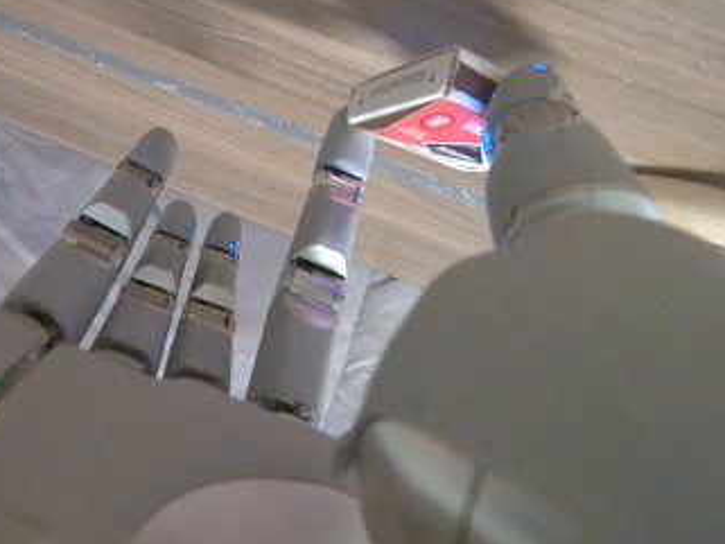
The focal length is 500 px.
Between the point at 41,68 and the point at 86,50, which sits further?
the point at 41,68

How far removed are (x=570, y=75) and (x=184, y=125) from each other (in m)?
0.220

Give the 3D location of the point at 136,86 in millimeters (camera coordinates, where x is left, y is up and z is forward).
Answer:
(130, 100, 268)

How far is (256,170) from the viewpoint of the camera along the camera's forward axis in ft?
1.136

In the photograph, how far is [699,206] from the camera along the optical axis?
20.7 centimetres

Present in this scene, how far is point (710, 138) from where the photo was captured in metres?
0.190

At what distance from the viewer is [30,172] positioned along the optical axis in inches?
17.77

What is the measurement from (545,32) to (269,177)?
0.225m

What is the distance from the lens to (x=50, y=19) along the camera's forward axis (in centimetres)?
22.0

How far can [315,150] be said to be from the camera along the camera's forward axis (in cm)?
28.3

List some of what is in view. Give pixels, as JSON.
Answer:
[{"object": "matchbox", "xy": [425, 100]}]

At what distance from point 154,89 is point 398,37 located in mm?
157

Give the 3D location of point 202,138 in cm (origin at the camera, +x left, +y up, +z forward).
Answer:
(10.8, 8.3, 32.1)

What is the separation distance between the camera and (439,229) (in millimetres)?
352

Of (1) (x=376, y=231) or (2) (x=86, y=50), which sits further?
(1) (x=376, y=231)

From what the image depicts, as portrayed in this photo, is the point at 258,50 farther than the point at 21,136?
No

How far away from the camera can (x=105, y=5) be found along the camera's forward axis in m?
0.197
